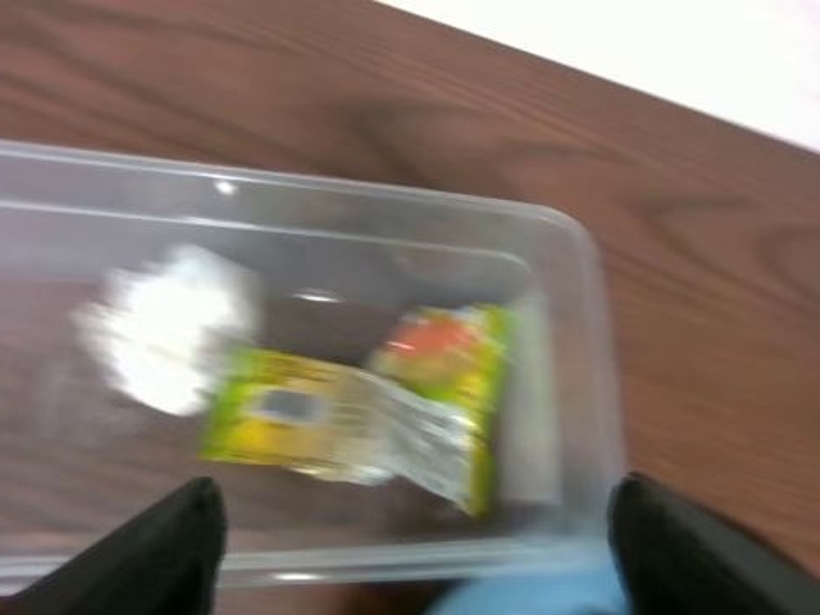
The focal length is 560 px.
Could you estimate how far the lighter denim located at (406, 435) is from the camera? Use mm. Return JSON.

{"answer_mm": null}

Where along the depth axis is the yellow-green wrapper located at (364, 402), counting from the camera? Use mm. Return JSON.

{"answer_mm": 254}

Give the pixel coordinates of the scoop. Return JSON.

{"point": null}

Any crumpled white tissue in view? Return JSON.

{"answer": true}

